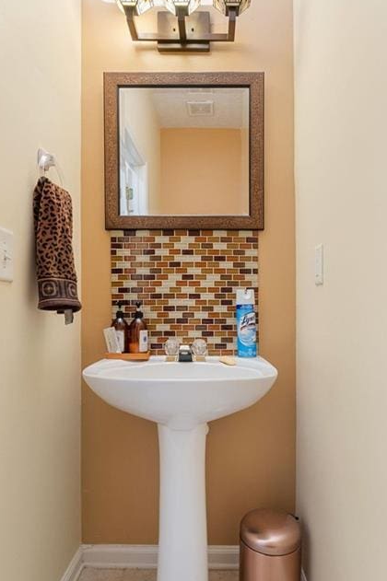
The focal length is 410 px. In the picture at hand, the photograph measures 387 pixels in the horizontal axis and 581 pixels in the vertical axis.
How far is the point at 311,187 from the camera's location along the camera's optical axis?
1329 millimetres

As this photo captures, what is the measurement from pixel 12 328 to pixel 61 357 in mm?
373

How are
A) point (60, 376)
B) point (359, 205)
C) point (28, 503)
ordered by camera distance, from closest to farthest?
point (359, 205)
point (28, 503)
point (60, 376)

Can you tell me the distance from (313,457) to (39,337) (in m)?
0.92

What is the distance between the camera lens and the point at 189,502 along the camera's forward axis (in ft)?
4.05

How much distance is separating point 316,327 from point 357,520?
1.75 feet

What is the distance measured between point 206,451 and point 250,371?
0.42m

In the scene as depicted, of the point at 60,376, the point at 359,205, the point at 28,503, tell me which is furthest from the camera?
the point at 60,376

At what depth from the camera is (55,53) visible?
1307 millimetres

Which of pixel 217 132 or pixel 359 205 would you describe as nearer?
pixel 359 205

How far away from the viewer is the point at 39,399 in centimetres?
116

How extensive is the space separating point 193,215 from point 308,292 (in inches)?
20.0

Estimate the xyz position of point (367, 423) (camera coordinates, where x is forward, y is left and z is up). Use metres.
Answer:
(0.88, -0.37, -0.28)

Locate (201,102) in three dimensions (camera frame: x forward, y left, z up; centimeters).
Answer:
(157, -3, 72)

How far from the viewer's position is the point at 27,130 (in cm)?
109

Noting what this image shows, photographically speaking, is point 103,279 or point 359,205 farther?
point 103,279

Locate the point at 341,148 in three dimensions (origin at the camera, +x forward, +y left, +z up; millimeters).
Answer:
(1037, -371, 357)

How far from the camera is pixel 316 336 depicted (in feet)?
4.21

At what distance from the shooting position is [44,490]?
1.20 m

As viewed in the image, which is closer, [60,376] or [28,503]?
[28,503]

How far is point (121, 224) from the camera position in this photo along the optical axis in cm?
154

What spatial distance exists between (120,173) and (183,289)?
1.67 ft

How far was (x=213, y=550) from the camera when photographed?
60.5 inches
